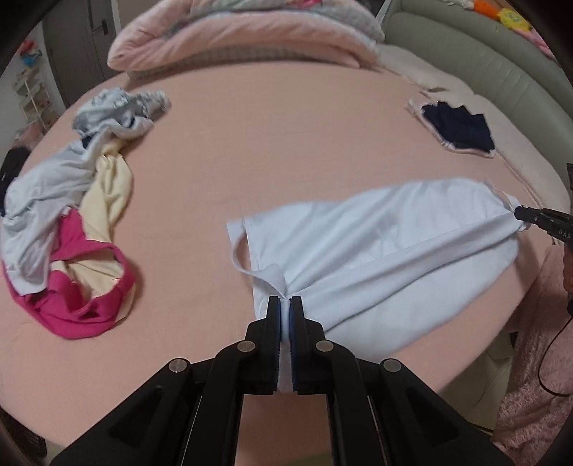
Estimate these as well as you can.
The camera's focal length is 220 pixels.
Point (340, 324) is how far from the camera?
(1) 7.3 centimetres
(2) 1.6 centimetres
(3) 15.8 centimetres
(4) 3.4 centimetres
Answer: 3
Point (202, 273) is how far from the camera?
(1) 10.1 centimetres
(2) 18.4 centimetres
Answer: 2
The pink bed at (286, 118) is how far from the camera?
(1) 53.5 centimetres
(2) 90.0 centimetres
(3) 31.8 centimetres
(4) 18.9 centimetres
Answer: 3
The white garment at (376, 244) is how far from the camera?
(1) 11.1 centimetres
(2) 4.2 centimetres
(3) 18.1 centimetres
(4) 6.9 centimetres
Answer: 3
